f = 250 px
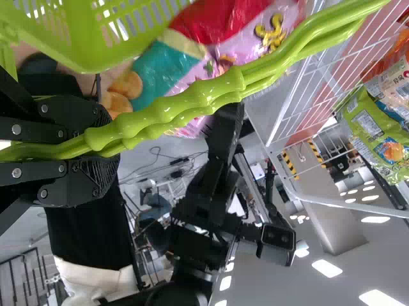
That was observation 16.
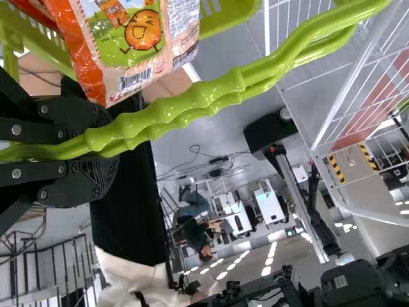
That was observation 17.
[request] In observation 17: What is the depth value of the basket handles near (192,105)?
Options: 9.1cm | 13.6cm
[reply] 13.6cm
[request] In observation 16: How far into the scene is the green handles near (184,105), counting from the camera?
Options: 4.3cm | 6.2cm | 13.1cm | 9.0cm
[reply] 13.1cm
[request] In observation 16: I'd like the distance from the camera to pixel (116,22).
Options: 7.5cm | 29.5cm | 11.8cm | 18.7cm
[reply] 29.5cm
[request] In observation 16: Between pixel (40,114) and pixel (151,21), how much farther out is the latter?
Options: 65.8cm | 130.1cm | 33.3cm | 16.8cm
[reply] 16.8cm
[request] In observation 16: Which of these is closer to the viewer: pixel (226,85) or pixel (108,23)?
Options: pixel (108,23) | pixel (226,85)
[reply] pixel (226,85)
